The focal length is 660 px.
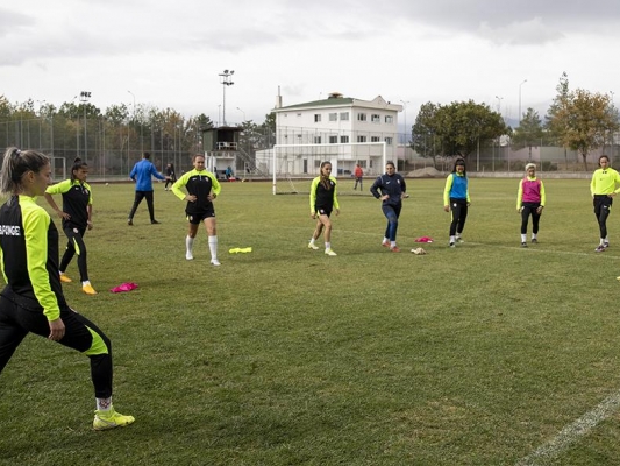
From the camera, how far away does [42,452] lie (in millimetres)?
4304

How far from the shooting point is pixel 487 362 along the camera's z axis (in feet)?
19.8

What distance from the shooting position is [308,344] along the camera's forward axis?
6748mm

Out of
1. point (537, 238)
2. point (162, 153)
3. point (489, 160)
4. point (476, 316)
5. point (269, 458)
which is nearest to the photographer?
point (269, 458)

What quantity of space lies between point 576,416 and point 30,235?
3917 millimetres

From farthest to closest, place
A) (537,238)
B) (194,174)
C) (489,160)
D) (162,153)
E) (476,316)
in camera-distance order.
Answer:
1. (489,160)
2. (162,153)
3. (537,238)
4. (194,174)
5. (476,316)

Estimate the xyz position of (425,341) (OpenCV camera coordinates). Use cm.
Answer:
(120, 113, 677)

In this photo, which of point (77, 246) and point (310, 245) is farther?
point (310, 245)

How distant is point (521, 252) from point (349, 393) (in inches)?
363

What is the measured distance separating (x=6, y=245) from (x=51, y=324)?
0.56 m

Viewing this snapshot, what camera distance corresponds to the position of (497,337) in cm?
690

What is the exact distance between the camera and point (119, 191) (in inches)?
1484

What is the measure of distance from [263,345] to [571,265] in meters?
7.31

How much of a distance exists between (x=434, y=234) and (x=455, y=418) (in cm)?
1229

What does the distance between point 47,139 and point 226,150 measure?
60.4ft

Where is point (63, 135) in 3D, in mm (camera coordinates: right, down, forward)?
(-19493, -7706, 53406)

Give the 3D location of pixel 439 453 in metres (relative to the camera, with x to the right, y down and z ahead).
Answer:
(0.83, 1.42, 4.17)

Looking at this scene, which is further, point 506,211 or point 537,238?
point 506,211

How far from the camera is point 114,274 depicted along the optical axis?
36.5 ft

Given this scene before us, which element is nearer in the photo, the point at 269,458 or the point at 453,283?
the point at 269,458

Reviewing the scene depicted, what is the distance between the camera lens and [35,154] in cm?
421

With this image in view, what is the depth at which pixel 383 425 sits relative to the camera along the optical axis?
182 inches

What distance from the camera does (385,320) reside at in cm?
769
